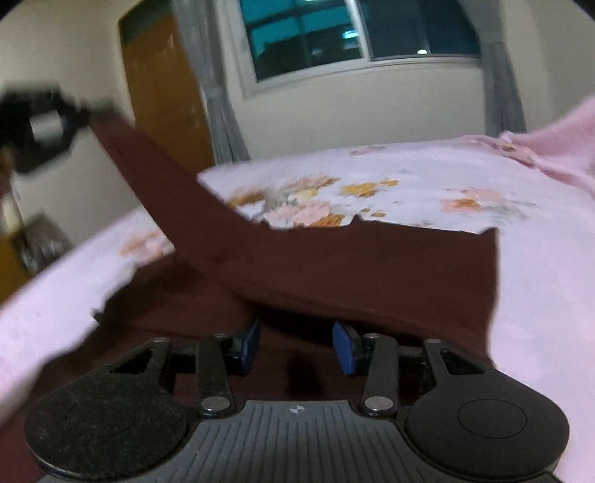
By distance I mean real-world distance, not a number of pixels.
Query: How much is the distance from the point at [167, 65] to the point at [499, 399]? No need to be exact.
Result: It comes to 9 feet.
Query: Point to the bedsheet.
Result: [427, 185]
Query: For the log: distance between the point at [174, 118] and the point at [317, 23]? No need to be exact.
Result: Close to 4 feet.
